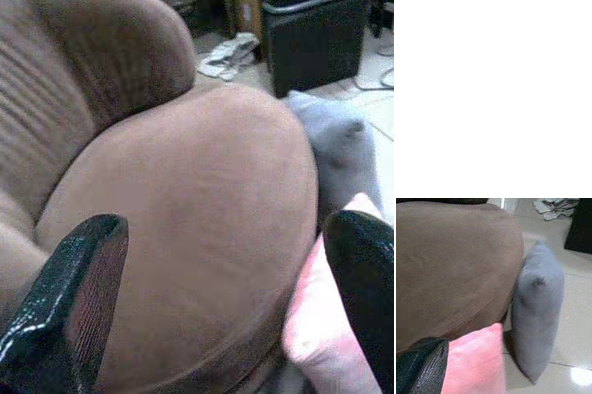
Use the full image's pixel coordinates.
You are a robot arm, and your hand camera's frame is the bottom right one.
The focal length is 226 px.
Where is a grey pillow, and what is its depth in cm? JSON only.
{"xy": [536, 308], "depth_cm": 59.0}
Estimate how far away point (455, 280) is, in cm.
49.7
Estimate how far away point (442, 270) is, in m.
0.50
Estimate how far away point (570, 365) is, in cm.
82.5
